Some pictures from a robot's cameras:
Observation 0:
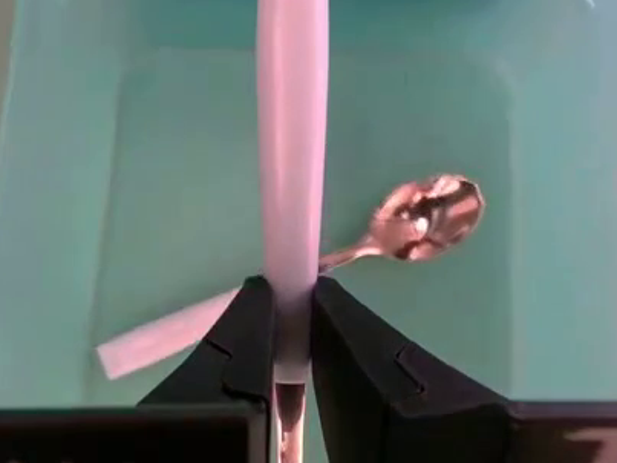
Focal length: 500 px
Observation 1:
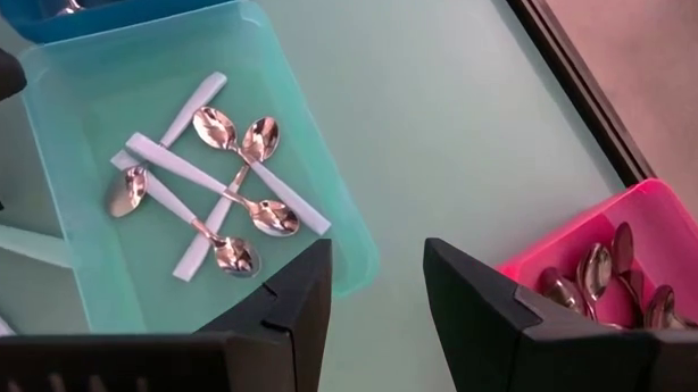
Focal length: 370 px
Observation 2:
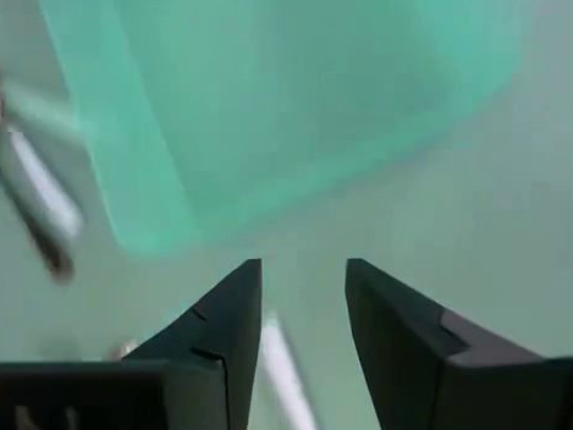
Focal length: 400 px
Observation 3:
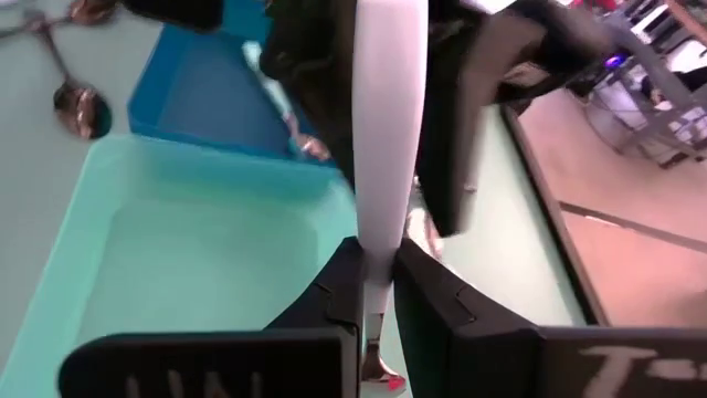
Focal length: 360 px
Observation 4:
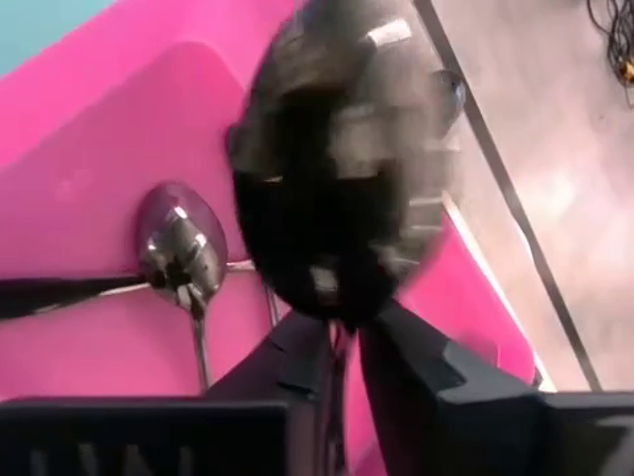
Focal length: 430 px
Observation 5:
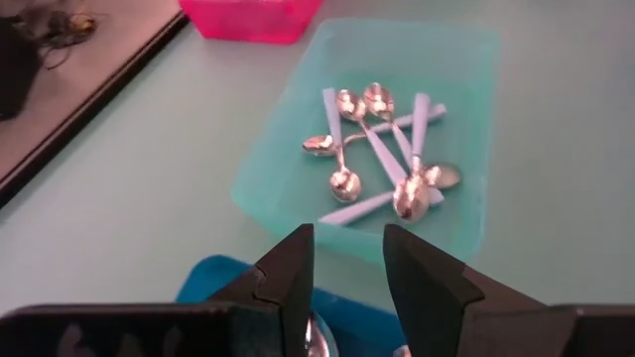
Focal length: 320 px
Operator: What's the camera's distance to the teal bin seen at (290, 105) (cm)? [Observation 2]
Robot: It's about 23.4 cm away.
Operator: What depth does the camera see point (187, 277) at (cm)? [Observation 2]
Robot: 24.8 cm from the camera.
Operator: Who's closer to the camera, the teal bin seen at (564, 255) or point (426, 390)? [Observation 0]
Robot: The nearer one is point (426, 390).
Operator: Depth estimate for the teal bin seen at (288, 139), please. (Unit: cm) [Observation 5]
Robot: The depth is 36.0 cm.
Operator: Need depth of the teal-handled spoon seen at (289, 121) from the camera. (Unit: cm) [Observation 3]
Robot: Around 38.5 cm.
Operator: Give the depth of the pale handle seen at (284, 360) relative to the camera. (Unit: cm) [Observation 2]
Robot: It's roughly 22.8 cm from the lens.
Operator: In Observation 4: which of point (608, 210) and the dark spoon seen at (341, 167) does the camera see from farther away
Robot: That's point (608, 210).
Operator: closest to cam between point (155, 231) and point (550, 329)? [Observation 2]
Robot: Point (550, 329).
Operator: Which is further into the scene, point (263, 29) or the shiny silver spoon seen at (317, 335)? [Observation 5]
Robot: Point (263, 29) is further away.
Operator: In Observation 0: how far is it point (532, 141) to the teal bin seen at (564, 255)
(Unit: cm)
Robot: Close to 4.7 cm.
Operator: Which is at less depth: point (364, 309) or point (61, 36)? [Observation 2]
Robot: Point (364, 309) sits closer.
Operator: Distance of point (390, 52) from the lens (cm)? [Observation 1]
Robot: That's 39.7 cm.
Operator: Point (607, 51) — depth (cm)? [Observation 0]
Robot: Roughly 22.1 cm from the viewpoint.
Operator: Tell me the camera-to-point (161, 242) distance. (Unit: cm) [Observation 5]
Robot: I'd estimate 31.0 cm.
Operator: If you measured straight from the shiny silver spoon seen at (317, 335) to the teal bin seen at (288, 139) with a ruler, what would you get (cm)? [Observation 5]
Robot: Looks like 20.9 cm.
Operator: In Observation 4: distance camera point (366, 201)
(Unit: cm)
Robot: Looks like 7.1 cm.
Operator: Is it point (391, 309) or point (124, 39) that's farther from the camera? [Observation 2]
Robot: Point (124, 39) is further.
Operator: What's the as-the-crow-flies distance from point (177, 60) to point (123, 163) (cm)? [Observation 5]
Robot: Close to 19.0 cm.
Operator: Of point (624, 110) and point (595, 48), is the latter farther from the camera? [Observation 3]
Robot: No.
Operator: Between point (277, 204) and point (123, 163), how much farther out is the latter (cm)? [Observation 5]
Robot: My estimate is 6.1 cm.
